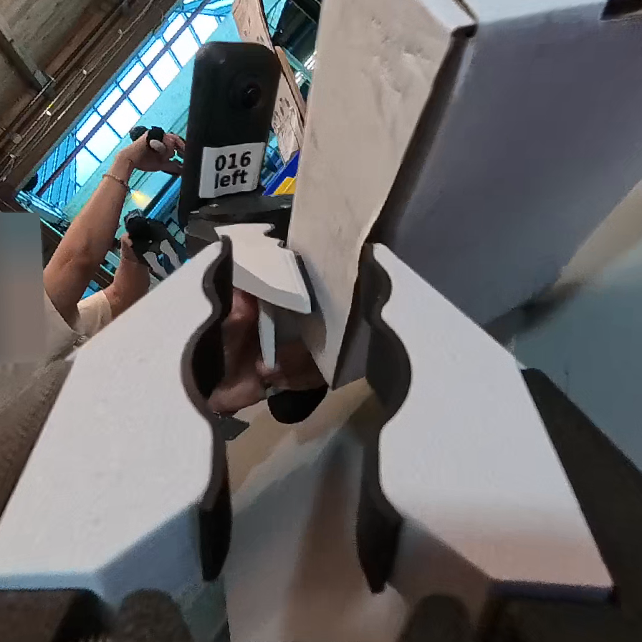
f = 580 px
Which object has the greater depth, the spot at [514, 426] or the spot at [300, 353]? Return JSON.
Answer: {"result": "spot at [300, 353]"}
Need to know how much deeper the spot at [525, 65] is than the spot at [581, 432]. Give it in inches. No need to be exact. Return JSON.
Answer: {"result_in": 1}
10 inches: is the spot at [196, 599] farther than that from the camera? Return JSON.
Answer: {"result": true}
